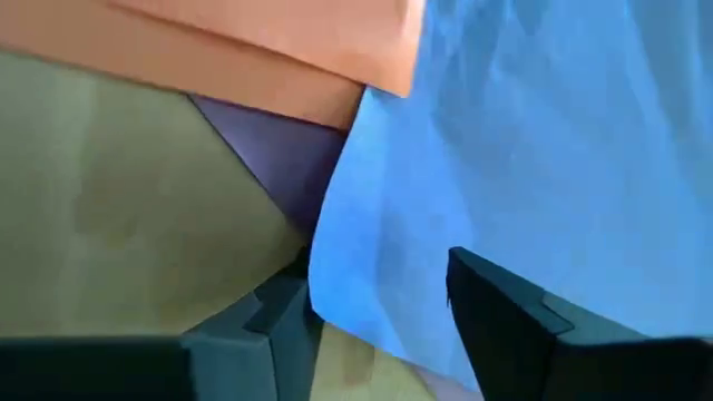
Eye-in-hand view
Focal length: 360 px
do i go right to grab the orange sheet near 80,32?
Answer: No
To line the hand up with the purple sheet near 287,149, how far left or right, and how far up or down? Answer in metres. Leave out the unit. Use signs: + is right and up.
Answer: (-0.028, +0.036)
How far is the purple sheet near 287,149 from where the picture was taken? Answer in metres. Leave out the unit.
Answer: 0.091
